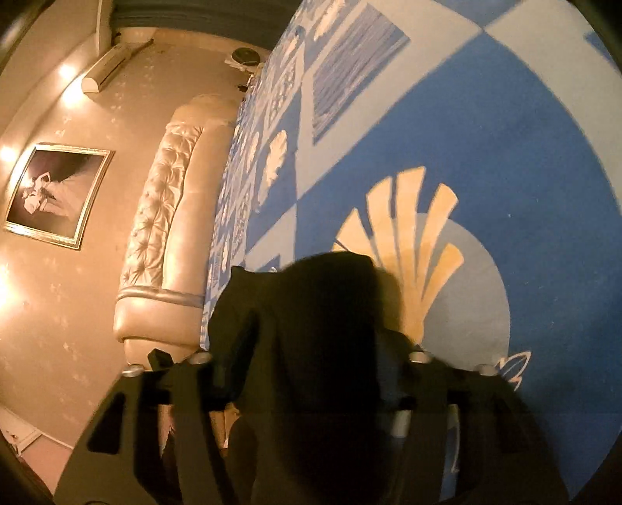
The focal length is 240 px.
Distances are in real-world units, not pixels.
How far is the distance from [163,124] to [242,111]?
2.761 feet

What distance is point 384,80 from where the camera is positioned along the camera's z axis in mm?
136

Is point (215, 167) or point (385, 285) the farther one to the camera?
point (215, 167)

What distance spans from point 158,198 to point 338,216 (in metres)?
1.540

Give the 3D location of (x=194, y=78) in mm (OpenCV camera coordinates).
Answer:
(-1239, -1824, 1819)

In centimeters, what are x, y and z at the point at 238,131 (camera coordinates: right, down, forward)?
(-46.5, -76.8, 135.5)

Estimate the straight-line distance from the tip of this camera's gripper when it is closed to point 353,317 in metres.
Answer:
0.029

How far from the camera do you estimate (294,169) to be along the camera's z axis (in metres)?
0.273

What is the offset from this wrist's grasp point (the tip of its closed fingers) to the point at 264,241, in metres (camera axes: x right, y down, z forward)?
(-0.068, -0.050, 0.208)

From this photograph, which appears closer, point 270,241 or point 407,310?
point 407,310

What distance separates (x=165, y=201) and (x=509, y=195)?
1617 millimetres

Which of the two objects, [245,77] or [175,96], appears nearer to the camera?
[175,96]

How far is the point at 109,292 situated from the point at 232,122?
1526mm

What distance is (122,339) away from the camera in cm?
102.8

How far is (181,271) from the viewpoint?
1176 millimetres

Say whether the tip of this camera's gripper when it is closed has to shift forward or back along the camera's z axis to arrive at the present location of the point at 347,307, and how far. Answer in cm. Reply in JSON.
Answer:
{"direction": "back", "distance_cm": 2.0}

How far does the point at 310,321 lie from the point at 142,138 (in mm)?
2270

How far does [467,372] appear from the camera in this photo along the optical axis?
0.062 m

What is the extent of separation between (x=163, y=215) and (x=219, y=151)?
57.4 cm

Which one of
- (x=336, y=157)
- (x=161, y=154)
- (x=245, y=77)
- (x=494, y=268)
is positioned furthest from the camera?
(x=245, y=77)

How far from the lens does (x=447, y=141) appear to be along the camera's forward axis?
0.090 metres

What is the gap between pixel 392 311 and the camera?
0.365 ft

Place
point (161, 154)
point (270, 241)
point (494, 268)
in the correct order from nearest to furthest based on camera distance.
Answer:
point (494, 268) < point (270, 241) < point (161, 154)

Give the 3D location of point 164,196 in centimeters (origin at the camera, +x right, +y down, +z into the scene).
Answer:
(-94.2, -35.0, 130.7)

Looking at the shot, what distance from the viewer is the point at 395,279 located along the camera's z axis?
113 mm

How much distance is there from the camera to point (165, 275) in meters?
1.152

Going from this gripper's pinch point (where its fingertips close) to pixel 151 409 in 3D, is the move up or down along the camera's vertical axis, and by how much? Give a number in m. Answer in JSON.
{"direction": "down", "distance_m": 0.017}
